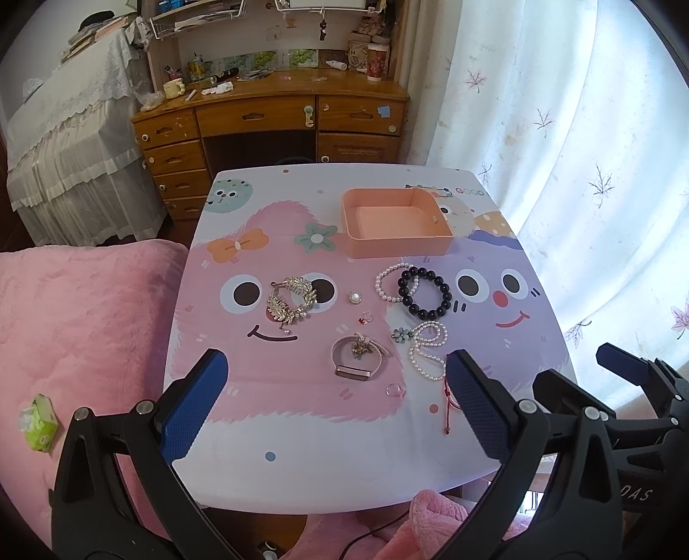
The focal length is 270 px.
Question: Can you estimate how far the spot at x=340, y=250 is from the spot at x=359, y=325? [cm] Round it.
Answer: 14cm

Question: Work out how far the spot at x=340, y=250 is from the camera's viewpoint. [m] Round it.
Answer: 0.45m

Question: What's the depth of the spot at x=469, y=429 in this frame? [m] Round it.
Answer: 0.28m

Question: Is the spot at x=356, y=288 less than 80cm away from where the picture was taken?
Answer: yes

